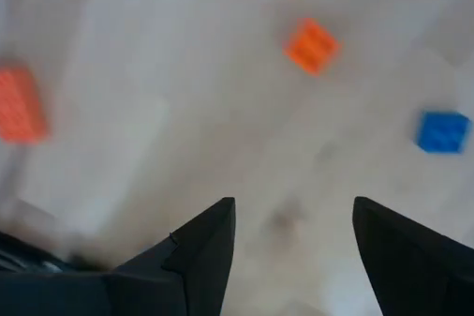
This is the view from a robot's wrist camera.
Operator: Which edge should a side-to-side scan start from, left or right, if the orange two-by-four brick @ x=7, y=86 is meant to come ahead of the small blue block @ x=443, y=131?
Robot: Left.
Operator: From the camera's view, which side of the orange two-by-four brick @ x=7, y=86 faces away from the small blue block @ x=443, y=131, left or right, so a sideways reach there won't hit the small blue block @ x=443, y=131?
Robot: Left.
